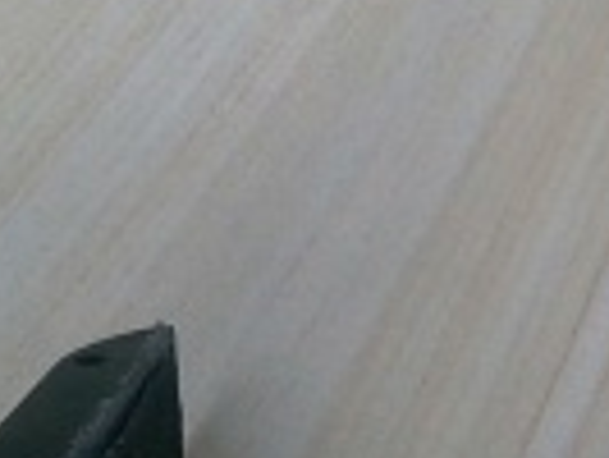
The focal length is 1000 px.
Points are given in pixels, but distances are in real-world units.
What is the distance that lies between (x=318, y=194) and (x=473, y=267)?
0.021 metres

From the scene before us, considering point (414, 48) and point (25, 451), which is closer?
point (25, 451)

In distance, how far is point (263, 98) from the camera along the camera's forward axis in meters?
0.132

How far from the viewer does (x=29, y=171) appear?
0.418ft

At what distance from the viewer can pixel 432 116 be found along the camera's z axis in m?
0.131

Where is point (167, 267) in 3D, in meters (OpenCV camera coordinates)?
(-0.016, 0.005, 0.122)

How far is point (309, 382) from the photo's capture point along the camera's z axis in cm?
11.5

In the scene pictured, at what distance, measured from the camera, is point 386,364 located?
0.381 feet

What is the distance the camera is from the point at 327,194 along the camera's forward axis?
126 millimetres

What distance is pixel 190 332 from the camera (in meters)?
0.118

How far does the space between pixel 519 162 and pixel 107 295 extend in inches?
2.13

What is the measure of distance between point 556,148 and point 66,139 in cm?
6.2

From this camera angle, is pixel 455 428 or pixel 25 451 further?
pixel 455 428

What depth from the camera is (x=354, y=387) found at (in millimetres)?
115

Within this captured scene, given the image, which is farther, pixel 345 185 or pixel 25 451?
pixel 345 185

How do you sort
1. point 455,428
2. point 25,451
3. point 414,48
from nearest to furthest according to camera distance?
1. point 25,451
2. point 455,428
3. point 414,48

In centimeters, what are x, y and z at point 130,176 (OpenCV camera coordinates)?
(-2.1, -0.6, 12.7)

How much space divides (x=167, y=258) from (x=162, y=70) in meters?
0.027

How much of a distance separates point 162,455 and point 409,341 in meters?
0.041

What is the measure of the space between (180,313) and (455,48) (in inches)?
2.03

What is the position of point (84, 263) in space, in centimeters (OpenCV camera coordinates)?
(-2.6, 0.4, 12.2)

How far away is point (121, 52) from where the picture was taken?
13.5cm

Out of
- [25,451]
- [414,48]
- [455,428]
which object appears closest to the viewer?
[25,451]
